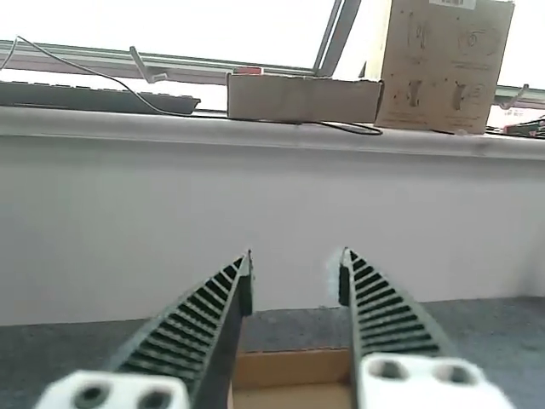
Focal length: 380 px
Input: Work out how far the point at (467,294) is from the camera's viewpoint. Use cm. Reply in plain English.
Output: From the viewpoint of this photo, the point at (467,294) is 63.1 cm away.
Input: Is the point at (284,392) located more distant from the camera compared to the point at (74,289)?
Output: no
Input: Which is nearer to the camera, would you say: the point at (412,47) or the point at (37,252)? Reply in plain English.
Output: Comparing how far the point at (412,47) and the point at (37,252) are from the camera, the nearer is the point at (37,252).
